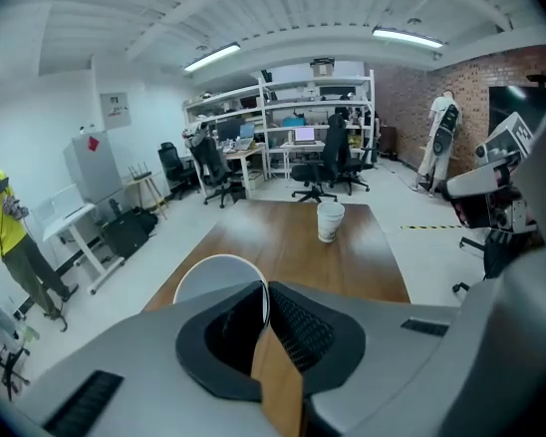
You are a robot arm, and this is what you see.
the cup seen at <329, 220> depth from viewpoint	0.40 m
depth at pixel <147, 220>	1.73 m
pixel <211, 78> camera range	2.61 m
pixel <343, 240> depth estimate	0.44 m
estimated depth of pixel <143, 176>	1.73 m
